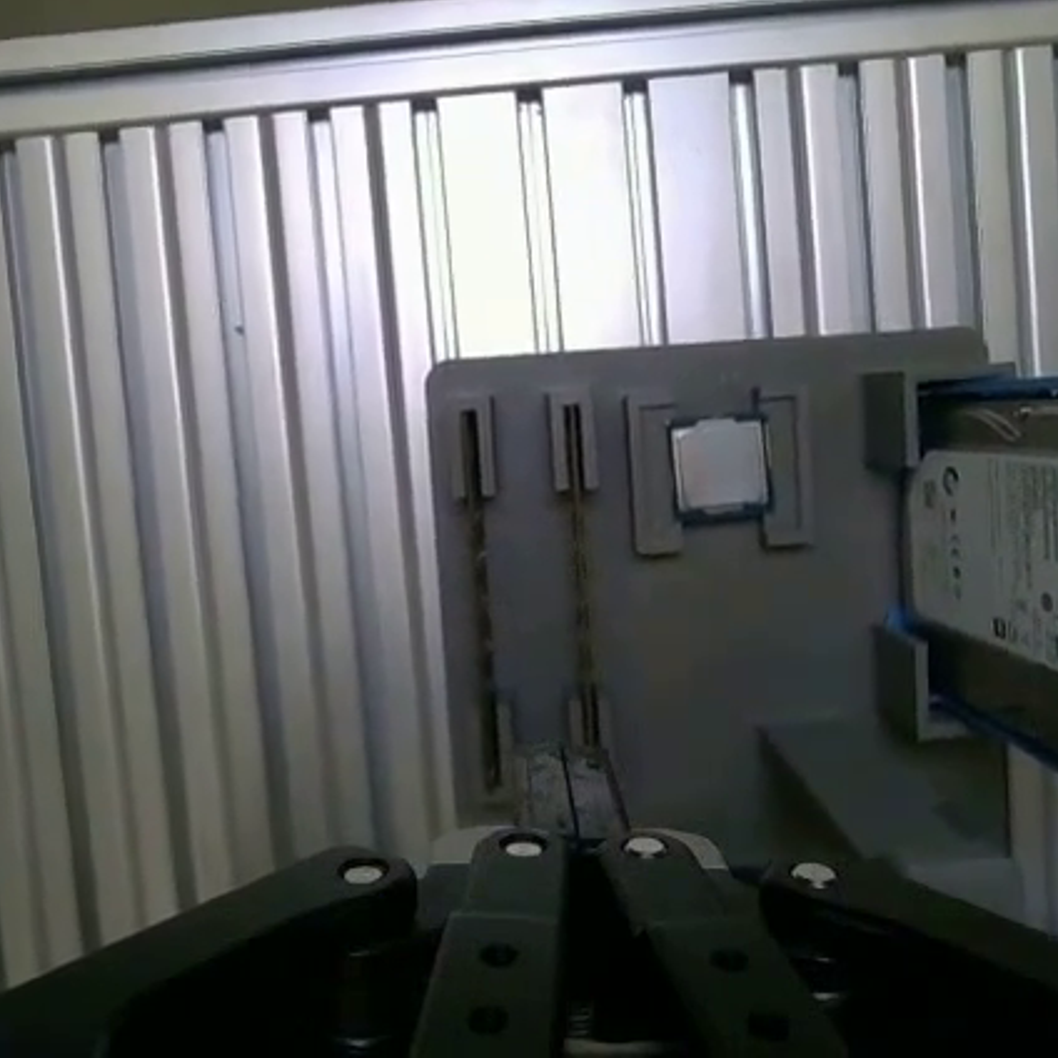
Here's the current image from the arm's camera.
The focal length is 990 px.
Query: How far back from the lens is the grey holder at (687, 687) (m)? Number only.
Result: 0.366
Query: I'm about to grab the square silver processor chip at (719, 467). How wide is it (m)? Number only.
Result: 0.033
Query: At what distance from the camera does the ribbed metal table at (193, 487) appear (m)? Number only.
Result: 0.373
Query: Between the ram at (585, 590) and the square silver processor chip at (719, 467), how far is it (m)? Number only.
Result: 0.066
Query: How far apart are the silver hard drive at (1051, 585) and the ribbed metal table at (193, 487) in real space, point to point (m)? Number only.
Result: 0.287
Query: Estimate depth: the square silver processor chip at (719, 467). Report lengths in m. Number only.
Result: 0.350
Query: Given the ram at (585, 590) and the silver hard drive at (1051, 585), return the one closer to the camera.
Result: silver hard drive
